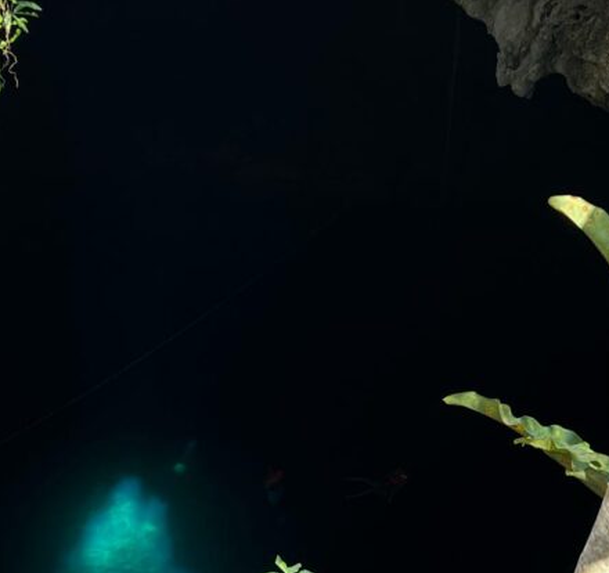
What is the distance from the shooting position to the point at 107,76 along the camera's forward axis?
11.1 metres

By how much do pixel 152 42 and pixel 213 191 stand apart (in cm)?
166

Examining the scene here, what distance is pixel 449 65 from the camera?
36.2 ft

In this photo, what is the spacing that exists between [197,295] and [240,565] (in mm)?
2917

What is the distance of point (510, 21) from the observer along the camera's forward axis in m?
6.97

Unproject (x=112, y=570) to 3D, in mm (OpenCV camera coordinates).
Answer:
(-1662, 2468, 9542)

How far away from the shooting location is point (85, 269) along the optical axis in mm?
11043

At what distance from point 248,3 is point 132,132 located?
175 cm

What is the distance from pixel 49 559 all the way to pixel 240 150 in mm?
4713

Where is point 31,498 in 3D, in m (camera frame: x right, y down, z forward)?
(-2.42, 1.88, 9.66)

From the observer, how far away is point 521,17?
691 centimetres

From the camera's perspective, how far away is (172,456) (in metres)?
10.4

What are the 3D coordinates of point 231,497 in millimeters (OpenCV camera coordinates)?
(-669, 1918, 10147)

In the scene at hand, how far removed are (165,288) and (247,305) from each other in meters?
0.85

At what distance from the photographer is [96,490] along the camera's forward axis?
998 cm

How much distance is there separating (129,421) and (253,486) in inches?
54.5

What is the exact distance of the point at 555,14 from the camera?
6.75 m

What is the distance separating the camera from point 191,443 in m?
10.5
